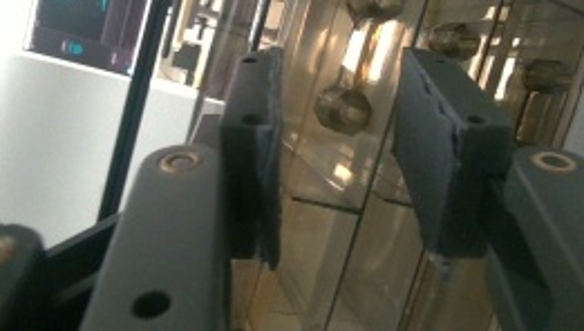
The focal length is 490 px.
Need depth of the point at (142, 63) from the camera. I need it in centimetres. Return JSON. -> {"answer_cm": 86.3}
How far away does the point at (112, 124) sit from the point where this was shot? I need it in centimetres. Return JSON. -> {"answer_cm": 128.7}
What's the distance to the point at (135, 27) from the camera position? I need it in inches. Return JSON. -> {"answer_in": 49.0}
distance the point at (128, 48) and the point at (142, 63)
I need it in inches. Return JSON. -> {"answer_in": 17.3}
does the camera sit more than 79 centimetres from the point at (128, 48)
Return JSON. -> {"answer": true}
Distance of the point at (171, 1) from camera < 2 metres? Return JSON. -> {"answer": true}
